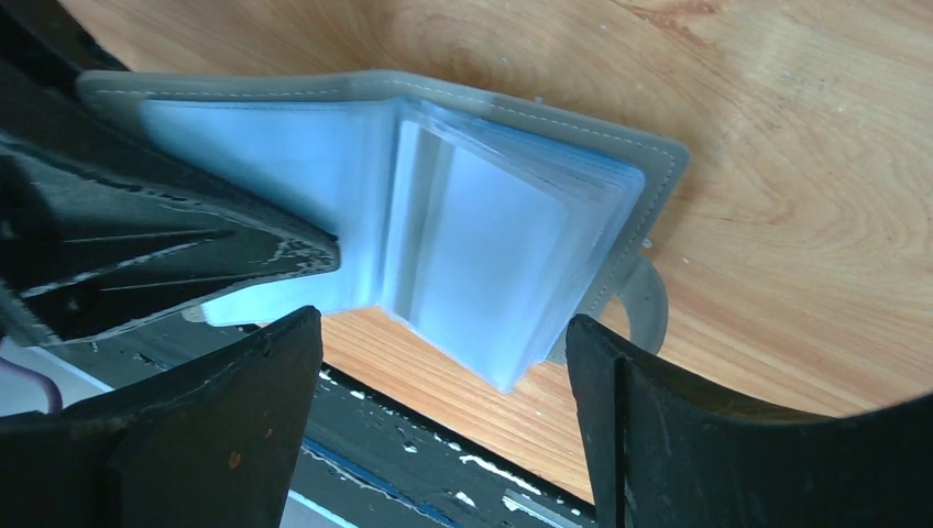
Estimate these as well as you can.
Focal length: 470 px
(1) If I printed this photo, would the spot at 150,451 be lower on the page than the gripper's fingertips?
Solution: yes
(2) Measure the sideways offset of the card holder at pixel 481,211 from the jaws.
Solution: right by 1.2 cm
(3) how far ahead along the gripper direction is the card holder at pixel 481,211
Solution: approx. 1.7 cm
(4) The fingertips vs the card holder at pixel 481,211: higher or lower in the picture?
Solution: lower
